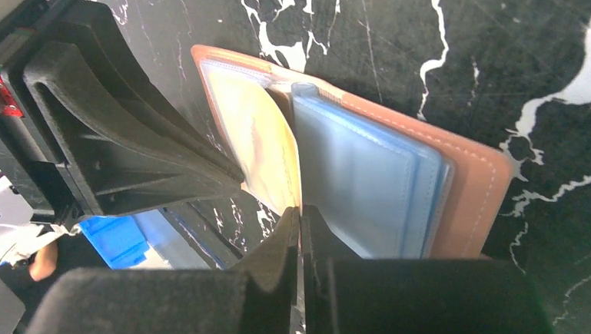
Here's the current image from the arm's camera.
Work out which of the spot at (216, 213) and the spot at (342, 14) is closer to the camera. Return JSON.
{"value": "spot at (342, 14)"}
Quick one: depth of the spot at (220, 233), in cm? Return JSON.
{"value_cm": 36.3}
How far is the spot at (403, 145) to the spot at (383, 113), in cm? Return JSON.
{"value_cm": 1.5}
Is the separation between the spot at (543, 75) and the camera under 6 cm? Return JSON.
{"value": false}
Please report the distance between the lens and the spot at (383, 113). Give it in cm. Return JSON.
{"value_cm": 11.3}
How far is the spot at (543, 75) to the spot at (205, 153), in cm? Return JSON.
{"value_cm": 16.6}
Which is the more faraway one, the spot at (205, 153) or the spot at (403, 145)? Return JSON.
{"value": "spot at (205, 153)"}
